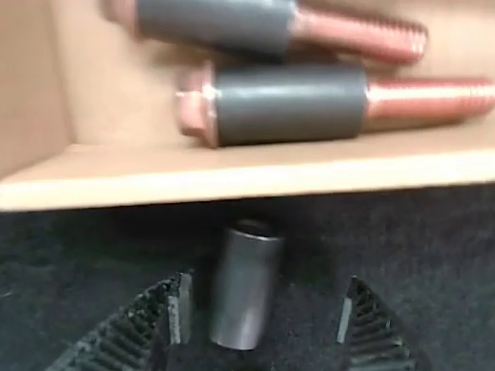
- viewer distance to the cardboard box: 0.134 metres
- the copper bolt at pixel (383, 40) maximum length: 0.035 metres
